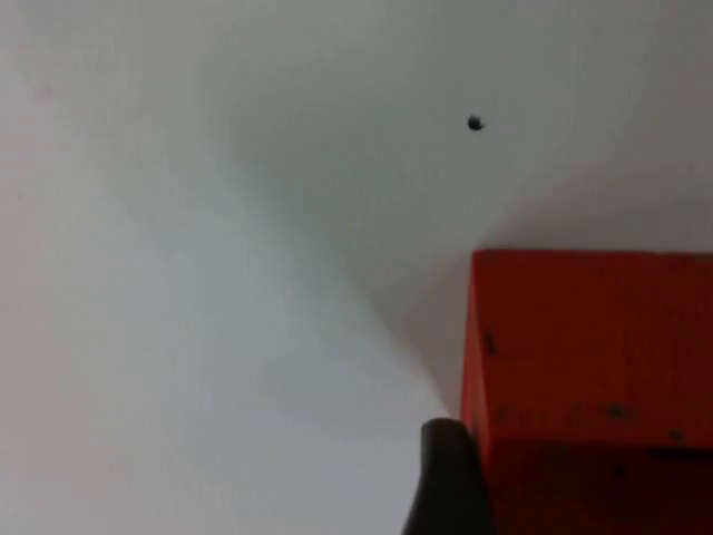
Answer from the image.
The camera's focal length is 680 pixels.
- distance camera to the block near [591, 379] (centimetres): 10.6
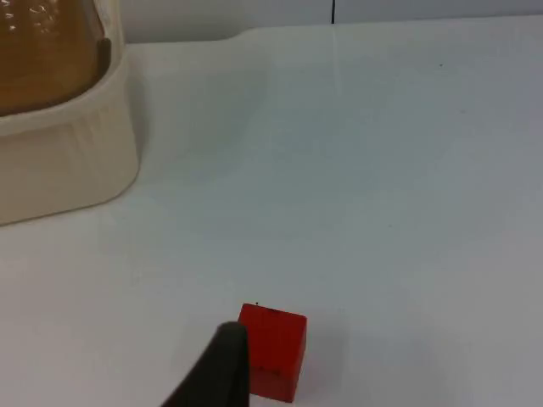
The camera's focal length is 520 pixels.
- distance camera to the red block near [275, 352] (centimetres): 34.8
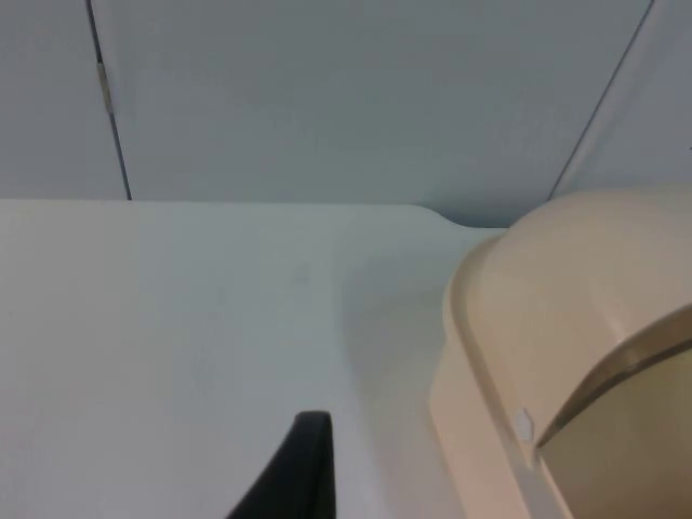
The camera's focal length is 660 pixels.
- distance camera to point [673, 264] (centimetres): 29.7
